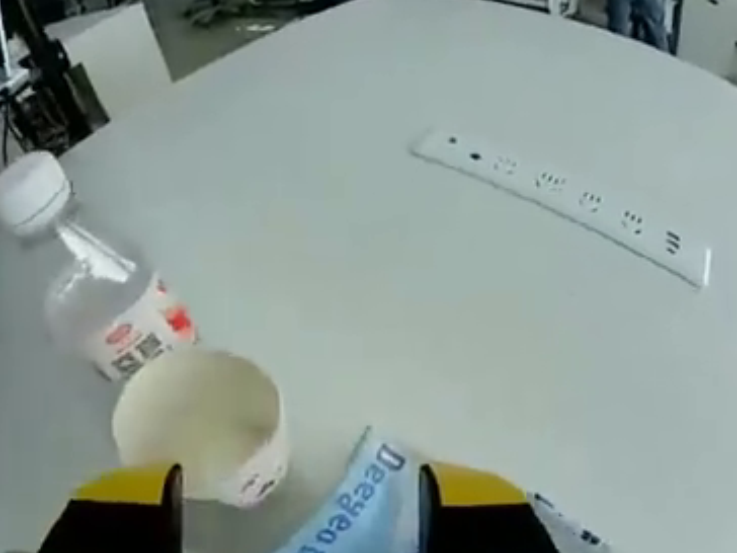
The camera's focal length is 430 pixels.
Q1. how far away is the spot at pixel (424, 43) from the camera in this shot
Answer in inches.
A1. Roughly 23 in

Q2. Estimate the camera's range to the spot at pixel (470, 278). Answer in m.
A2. Roughly 0.29 m

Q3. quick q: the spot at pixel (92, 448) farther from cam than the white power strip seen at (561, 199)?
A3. Nope

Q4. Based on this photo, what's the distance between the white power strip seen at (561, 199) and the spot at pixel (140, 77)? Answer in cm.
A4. Roughly 198 cm

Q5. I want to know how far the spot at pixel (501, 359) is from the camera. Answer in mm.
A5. Roughly 247 mm

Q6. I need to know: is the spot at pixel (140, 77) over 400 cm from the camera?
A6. Nope

